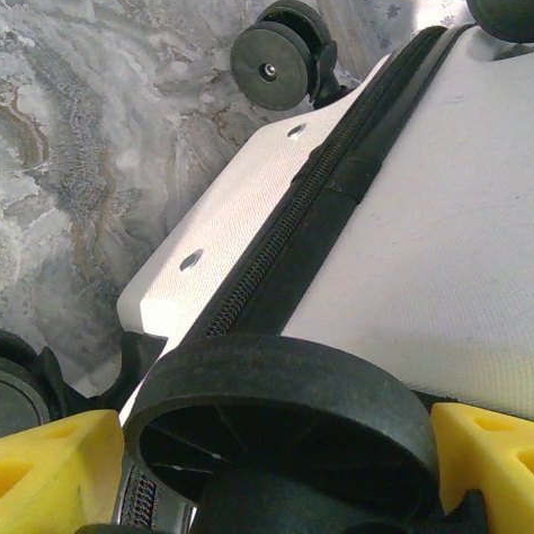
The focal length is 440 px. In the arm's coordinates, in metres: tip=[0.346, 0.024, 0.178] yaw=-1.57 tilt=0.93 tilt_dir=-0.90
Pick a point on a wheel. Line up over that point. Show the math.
Wheel: pixel (279, 410)
Spot straight below the gripper: (268, 430)
Offset right in the picture: about -0.015 m (measured parallel to the ground, though from here the point appears right of the landing spot)
Offset up in the picture: about 0.010 m
Picture right, in the arm's axes = (cos(yaw), sin(yaw)) = (cos(-1.57), sin(-1.57)) = (0.001, -1.000)
Picture up, in the arm's axes = (-sin(yaw), cos(yaw)) = (1.000, 0.001)
Move = offset right * picture right + offset up * picture up = -0.015 * (0.001, -1.000) + 0.010 * (1.000, 0.001) = (0.010, 0.015) m
Target = tip + move = (0.346, 0.024) + (0.010, 0.015) = (0.356, 0.039) m
Length of the move = sqrt(0.010^2 + 0.015^2) = 0.018 m
Already lined up (within 0.02 m)? 0.018 < 0.02, so yes
